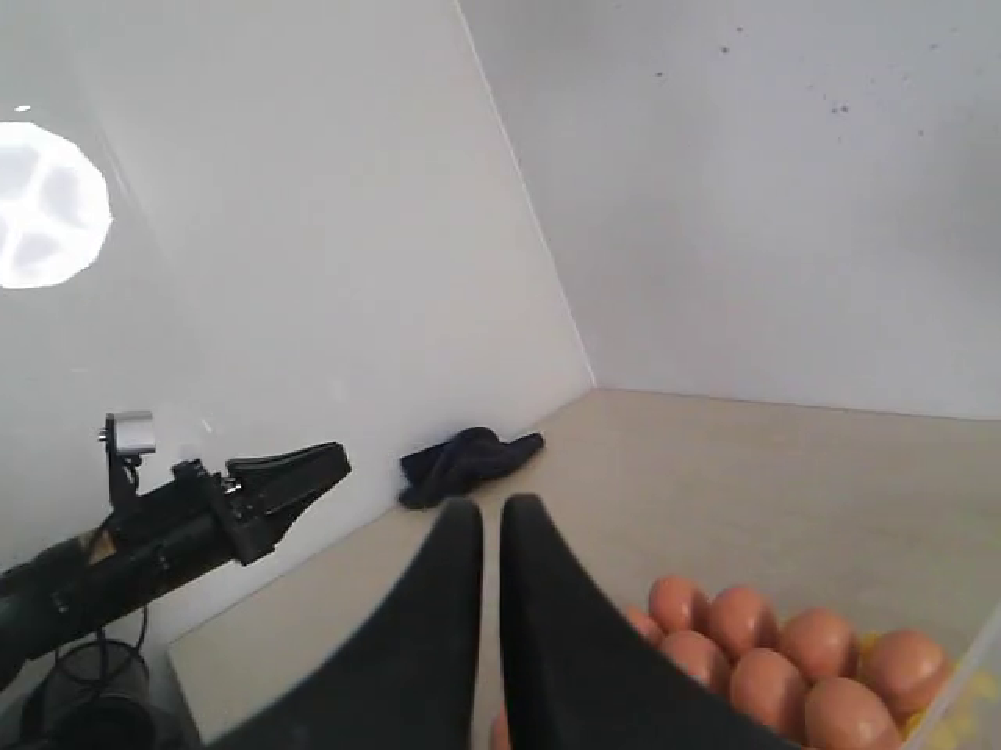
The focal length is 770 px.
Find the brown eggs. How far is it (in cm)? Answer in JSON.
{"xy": [782, 649], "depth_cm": 45.2}
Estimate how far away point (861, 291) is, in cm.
77.8
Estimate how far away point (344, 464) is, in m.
0.543
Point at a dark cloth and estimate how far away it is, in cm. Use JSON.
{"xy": [468, 460], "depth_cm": 102.8}
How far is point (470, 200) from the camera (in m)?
1.120
